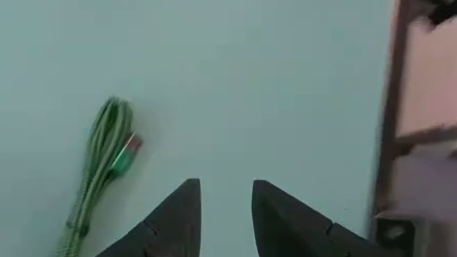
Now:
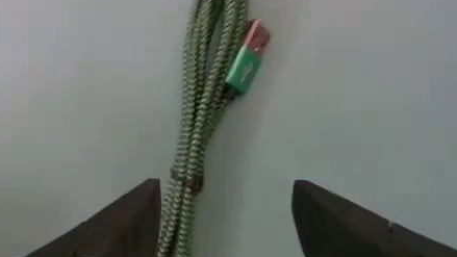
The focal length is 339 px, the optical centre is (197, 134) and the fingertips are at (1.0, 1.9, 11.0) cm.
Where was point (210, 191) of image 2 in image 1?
[92, 237]
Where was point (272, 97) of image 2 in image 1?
[139, 180]
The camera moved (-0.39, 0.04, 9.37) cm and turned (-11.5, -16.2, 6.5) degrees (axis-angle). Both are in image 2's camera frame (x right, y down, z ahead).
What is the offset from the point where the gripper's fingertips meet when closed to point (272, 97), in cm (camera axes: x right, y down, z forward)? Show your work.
Match in image 1: (139, 180)
Lens distortion: small
Without the rotation = (139, 180) rotated by (11.5, 16.2, -6.5) degrees = (237, 112)
Parallax in x = 237 - 272 = -35 px
Pixels from centre = 237 - 197 = 40 px
Depth = (focal length * move right - pixels from centre * move ahead) / parallax = (339 * (-0.39) - 40 * 9.37) / (-35) = (-132.21 - 374.8) / (-35) = -507.01 / (-35) = 14.5 cm
Right of the camera = (x - centre x) * depth / focal length = (272 - 197) * 14.5 / 339 = 3.2 cm
Down from the camera = (y - centre y) * depth / focal length = (97 - 134) * 14.5 / 339 = -1.6 cm
From the fingertips = (right, down, depth) - fingertips = (3.2, -1.6, 14.5) - (1.0, 1.9, 11.0) = (2.2, -3.5, 3.5) cm
Between the fingers? no
